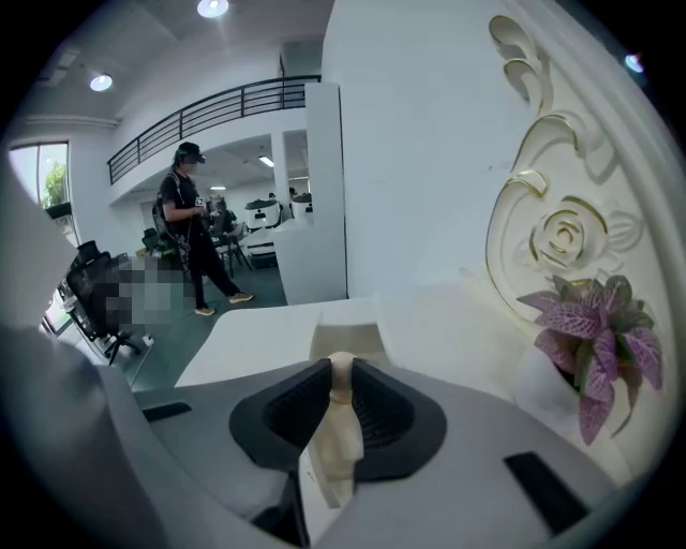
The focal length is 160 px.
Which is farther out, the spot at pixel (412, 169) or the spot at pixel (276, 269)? spot at pixel (276, 269)
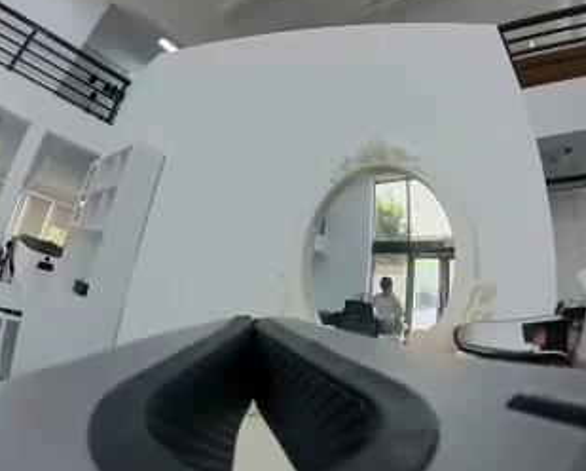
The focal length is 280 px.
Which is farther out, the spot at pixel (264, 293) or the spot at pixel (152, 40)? spot at pixel (152, 40)
